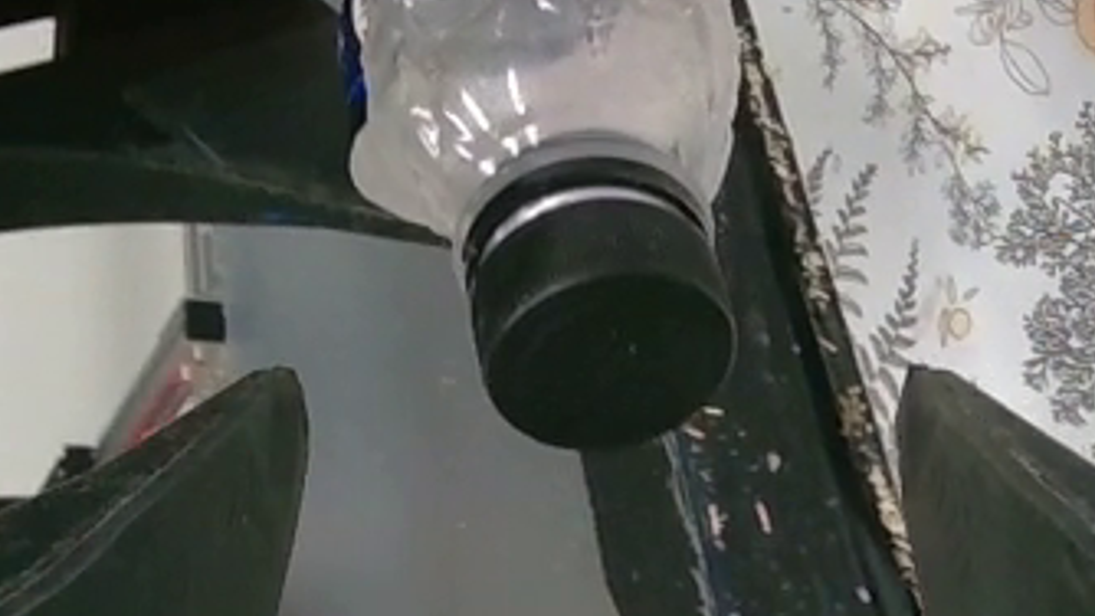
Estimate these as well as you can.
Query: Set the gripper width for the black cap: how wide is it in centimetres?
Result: ~2.8 cm
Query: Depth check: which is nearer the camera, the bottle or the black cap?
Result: the black cap
